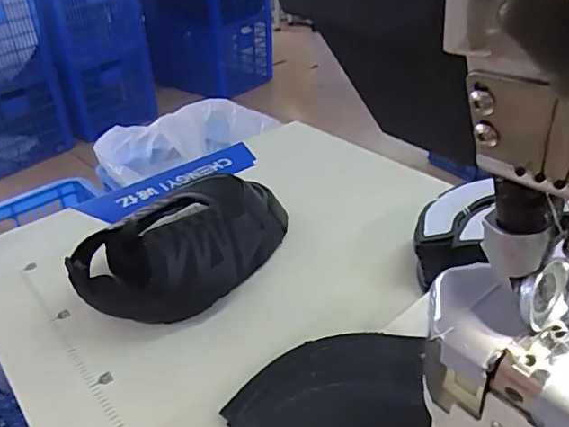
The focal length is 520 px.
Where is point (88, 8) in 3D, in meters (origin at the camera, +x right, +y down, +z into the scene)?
(-0.883, -0.922, 2.268)

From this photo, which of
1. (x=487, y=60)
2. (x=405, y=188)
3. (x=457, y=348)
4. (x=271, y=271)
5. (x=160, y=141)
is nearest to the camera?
(x=487, y=60)

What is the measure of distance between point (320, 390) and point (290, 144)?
1.873ft

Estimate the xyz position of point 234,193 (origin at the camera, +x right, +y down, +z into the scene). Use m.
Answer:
(-0.055, -0.021, 0.553)

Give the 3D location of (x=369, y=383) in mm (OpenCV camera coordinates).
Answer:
(58, 118, 365)

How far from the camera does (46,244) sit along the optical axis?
57.0cm

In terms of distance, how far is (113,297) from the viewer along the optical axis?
0.424 metres

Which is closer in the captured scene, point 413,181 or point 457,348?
point 457,348

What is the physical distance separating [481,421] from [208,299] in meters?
0.284

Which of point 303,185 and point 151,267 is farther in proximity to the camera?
point 303,185

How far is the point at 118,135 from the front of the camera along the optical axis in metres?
1.087

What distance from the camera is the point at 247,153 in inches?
29.14

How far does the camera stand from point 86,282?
41.7cm

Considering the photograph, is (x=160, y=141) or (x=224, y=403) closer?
(x=224, y=403)

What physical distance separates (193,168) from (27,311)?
1.060 ft

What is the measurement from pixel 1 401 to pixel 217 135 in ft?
2.322

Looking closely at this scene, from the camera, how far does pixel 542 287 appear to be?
0.205 m

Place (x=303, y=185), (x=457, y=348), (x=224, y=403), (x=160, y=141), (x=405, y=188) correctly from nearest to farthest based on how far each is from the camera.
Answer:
(x=457, y=348), (x=224, y=403), (x=405, y=188), (x=303, y=185), (x=160, y=141)

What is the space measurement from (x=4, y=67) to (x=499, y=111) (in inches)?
98.80

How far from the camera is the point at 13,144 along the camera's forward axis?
2.293 m

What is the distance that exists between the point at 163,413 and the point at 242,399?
6.3 cm

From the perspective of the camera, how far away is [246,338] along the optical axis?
1.497 feet

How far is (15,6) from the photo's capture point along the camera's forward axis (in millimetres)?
2113
